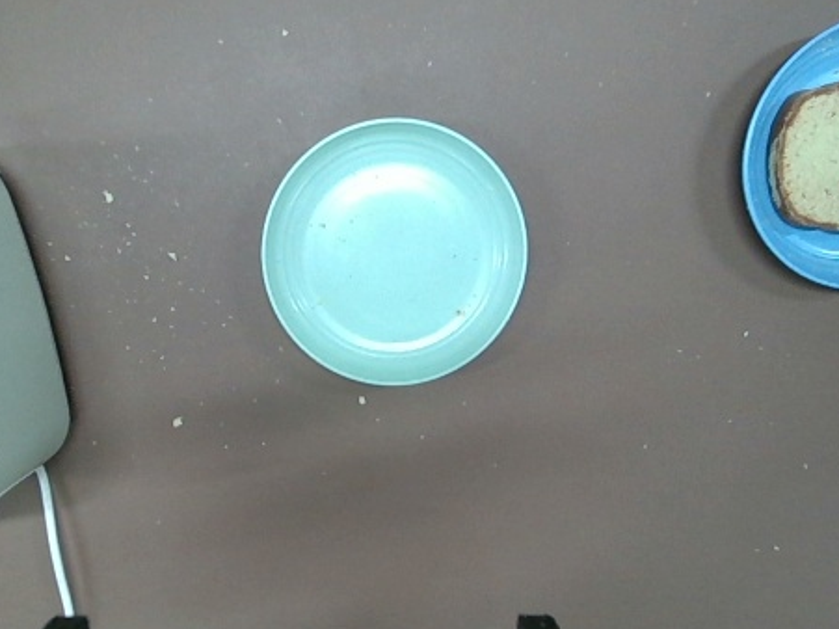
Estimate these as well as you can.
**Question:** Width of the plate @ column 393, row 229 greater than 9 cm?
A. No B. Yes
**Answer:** B.

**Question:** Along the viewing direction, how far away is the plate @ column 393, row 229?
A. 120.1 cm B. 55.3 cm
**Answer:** B.

